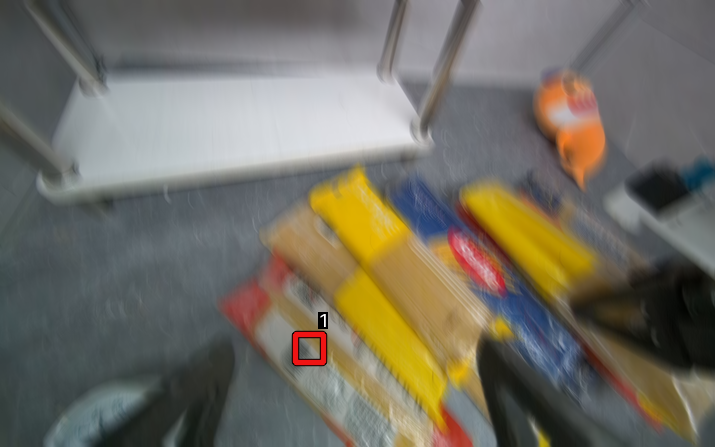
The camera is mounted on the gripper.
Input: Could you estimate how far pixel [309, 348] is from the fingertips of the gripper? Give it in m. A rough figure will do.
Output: roughly 0.19 metres
